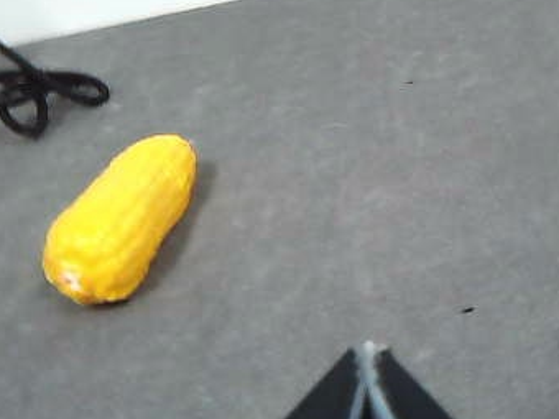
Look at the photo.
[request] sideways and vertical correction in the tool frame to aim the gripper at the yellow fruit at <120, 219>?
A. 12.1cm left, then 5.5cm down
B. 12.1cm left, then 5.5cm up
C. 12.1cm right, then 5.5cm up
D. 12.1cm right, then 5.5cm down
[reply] A
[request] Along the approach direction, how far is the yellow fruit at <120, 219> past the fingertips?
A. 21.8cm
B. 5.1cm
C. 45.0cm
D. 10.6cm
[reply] A
